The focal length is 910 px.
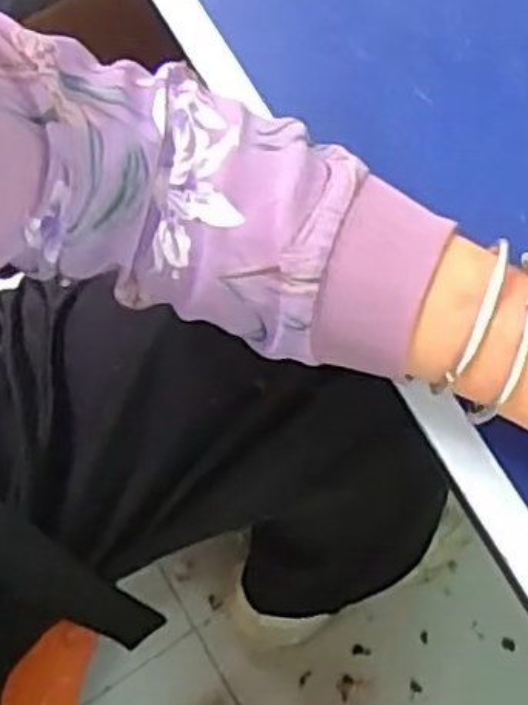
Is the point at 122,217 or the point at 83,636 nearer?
the point at 122,217

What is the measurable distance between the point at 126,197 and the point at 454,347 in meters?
0.142

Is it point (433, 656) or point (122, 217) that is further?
point (433, 656)

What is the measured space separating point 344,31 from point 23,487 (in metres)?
0.283

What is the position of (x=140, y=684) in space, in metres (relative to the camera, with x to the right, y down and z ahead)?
(-0.108, 0.297, 0.882)

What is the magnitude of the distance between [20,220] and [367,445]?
0.847 ft

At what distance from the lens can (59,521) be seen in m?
0.505

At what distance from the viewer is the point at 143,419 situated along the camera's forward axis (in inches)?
19.81

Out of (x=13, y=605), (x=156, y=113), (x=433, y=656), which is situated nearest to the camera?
(x=156, y=113)

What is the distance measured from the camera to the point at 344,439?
1.725ft

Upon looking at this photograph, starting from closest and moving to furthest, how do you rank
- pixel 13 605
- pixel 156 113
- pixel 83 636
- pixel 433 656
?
1. pixel 156 113
2. pixel 13 605
3. pixel 83 636
4. pixel 433 656

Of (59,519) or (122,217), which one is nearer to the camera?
(122,217)

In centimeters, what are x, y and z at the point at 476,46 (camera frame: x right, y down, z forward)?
(10.7, -15.4, 43.9)

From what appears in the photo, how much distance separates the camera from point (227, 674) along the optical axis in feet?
2.890

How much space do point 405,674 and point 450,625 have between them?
0.059 m

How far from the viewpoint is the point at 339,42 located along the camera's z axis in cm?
44.3

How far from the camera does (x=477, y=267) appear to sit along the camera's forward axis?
344 mm

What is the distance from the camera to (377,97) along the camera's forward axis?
43.4 cm

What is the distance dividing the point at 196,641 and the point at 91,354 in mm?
462

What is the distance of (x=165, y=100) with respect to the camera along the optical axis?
0.371 meters

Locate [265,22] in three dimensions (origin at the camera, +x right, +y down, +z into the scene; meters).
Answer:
(0.001, -0.168, 0.451)

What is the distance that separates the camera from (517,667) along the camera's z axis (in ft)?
2.789

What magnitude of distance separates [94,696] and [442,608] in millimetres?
325
